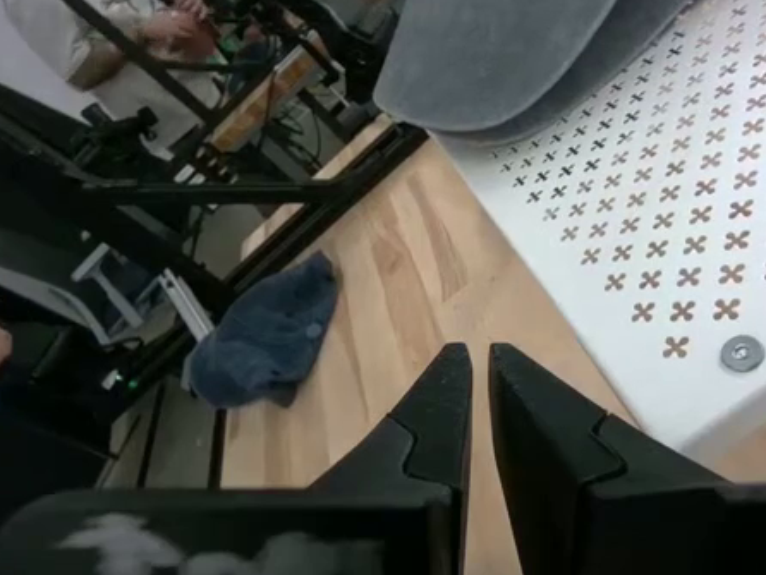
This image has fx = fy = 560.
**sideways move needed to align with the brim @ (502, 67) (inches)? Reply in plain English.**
It's 0.7in right.

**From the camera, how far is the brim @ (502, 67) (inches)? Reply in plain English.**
9.3in.

